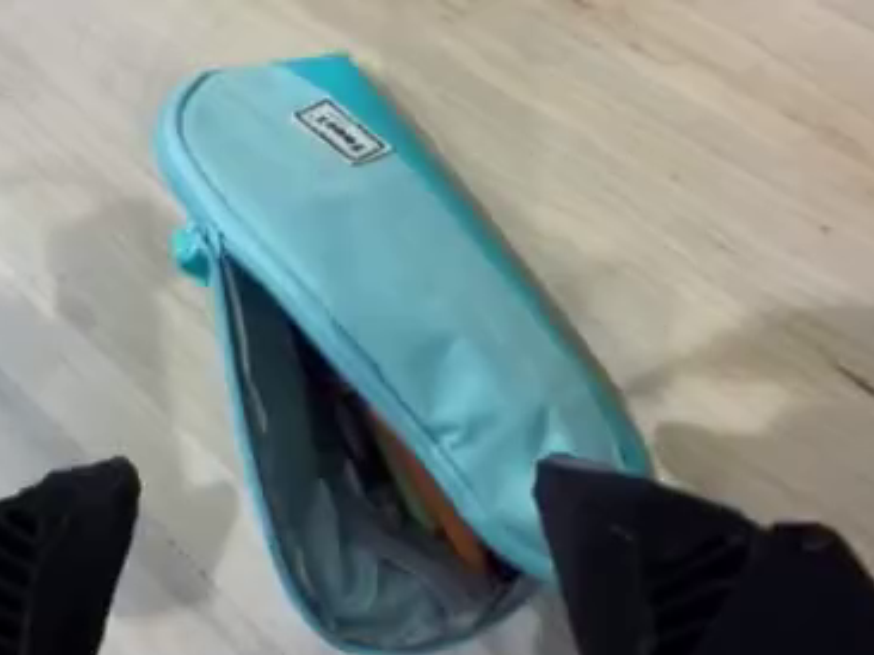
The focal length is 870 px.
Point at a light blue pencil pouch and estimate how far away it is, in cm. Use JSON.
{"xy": [380, 309], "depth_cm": 27.4}
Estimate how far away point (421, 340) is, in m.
0.270
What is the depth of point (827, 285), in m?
0.293
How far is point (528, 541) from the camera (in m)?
0.266
